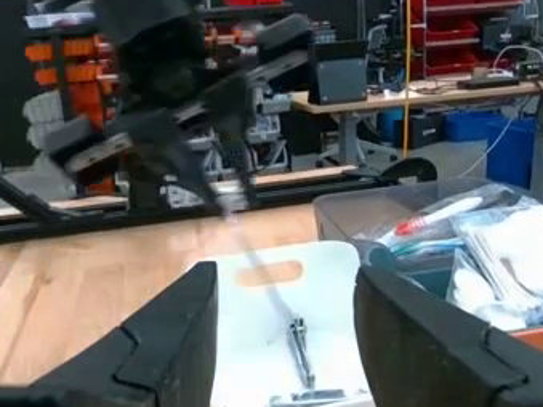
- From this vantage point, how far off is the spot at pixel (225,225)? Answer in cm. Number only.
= 75.7
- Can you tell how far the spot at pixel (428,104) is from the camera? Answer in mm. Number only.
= 2733
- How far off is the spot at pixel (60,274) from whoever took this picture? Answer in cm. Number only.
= 63.1
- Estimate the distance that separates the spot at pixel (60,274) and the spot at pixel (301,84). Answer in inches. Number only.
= 16.5
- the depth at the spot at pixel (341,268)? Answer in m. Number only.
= 0.444
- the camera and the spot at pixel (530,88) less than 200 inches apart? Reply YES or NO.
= YES
